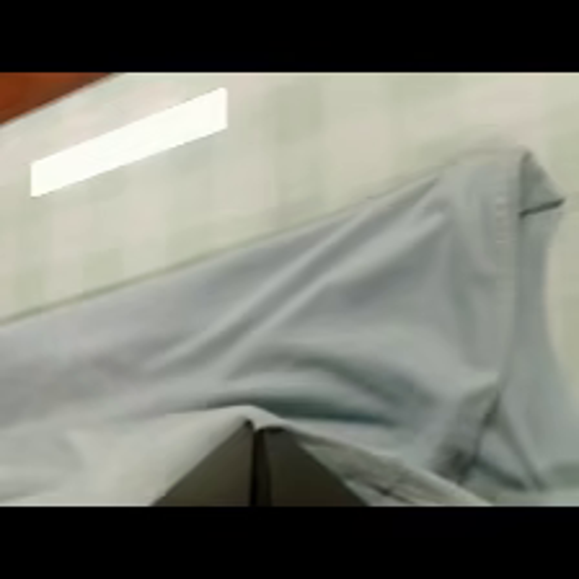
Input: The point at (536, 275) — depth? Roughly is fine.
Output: Roughly 300mm from the viewpoint.
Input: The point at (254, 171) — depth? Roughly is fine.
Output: Roughly 397mm from the viewpoint.
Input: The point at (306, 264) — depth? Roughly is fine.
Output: Roughly 362mm from the viewpoint.
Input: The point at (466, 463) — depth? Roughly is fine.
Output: Roughly 301mm from the viewpoint.
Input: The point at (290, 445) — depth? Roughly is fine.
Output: Roughly 170mm from the viewpoint.
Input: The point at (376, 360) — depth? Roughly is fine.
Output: Roughly 325mm from the viewpoint.
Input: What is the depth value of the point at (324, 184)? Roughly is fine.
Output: The point at (324, 184) sits about 369mm away.
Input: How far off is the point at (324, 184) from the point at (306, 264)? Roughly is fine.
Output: Estimated: 52mm.
